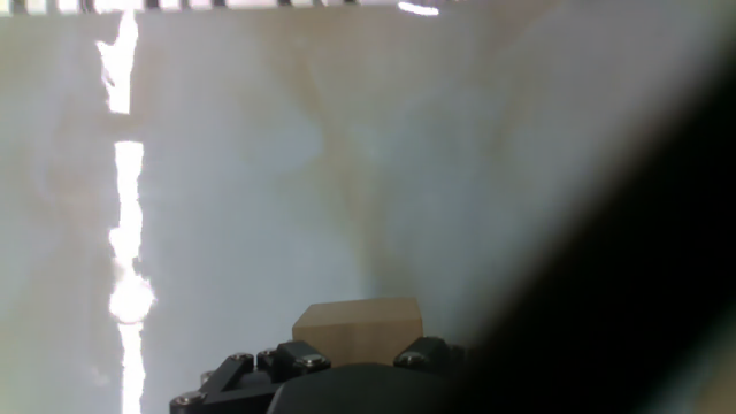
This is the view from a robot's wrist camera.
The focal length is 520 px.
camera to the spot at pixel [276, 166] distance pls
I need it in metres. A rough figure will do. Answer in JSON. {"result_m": 0.33}
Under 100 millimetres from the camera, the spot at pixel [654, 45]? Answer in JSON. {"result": false}
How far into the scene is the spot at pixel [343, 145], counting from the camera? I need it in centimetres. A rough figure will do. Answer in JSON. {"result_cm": 32}
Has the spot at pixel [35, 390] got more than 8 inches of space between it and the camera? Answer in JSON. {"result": true}
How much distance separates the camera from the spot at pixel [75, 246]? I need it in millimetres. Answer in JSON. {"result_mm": 331}
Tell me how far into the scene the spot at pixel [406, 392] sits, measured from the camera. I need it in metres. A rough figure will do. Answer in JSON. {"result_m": 0.12}
